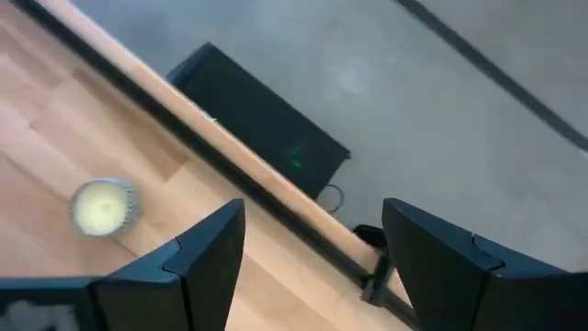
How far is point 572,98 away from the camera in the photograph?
1.498 m

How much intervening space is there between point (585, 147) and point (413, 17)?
105.4 cm

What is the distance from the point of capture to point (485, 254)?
6.7 cm

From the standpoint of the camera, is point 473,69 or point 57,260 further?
point 473,69

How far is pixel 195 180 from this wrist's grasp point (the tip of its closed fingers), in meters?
0.273

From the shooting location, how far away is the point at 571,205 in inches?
55.15

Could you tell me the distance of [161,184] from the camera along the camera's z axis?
0.348 metres

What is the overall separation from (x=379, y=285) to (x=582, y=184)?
66.76 inches

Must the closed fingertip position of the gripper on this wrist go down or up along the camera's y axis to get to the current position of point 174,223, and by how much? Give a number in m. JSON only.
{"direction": "down", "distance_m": 0.049}

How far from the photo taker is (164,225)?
342mm

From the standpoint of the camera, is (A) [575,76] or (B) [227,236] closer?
(B) [227,236]

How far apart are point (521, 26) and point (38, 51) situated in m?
1.981

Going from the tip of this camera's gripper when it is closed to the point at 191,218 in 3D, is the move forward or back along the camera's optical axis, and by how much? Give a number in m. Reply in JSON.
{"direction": "forward", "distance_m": 0.238}

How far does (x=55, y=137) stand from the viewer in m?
0.341

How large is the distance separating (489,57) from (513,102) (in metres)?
0.252

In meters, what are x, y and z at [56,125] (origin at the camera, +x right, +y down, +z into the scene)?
(-0.272, -0.046, 0.343)

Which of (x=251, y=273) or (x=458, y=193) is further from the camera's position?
(x=458, y=193)

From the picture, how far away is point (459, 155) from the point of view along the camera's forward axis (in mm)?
1369

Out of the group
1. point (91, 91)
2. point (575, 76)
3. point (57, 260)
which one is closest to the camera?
point (57, 260)

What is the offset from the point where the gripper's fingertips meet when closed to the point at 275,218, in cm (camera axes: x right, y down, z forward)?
(-3.0, 4.4, 24.4)

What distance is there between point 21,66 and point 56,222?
0.620ft

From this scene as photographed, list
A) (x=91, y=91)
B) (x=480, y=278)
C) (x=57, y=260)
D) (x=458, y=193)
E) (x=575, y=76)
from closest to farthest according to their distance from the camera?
1. (x=480, y=278)
2. (x=57, y=260)
3. (x=91, y=91)
4. (x=458, y=193)
5. (x=575, y=76)

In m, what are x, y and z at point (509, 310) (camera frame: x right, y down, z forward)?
(0.041, 0.027, 0.056)

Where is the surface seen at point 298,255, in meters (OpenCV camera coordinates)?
(0.008, 0.106, 0.355)

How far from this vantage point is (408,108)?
1372mm

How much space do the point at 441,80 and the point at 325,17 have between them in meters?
0.623

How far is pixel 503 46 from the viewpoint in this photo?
4.923 feet
